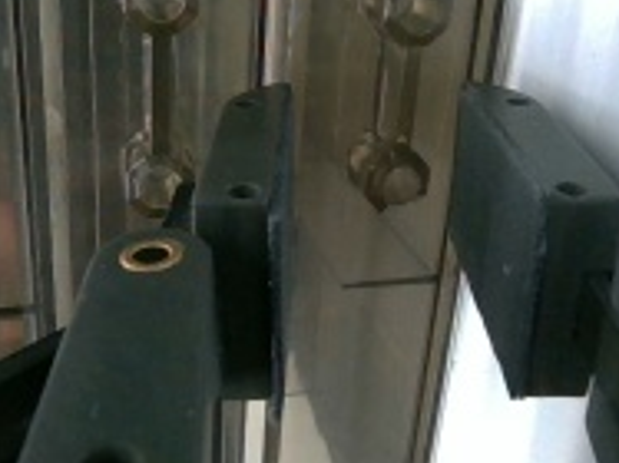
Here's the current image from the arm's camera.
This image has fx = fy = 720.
1. Less than 0.057 m from the camera: is that where the point at (471, 127) is? (yes/no)
No.
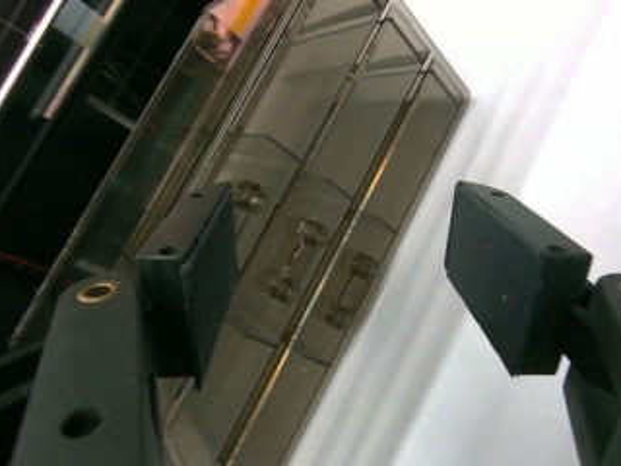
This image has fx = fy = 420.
2. Less than 0.38 m from the camera: is that where the point at (441, 140) is? (yes/no)
Yes.
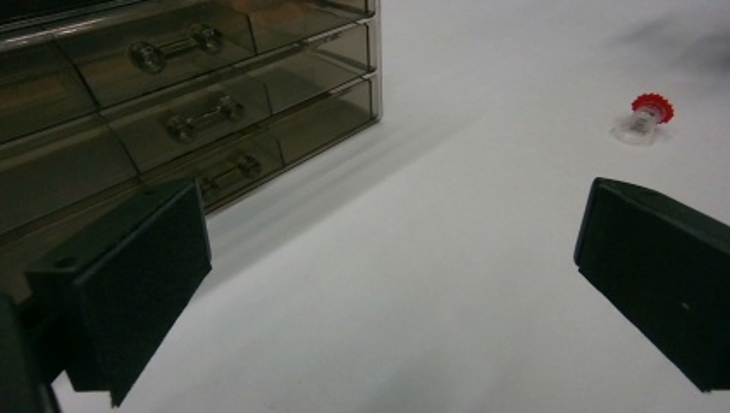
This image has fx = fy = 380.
3. Less than 0.2 m from the camera: is that where the point at (451, 341) is? (yes/no)
Yes.
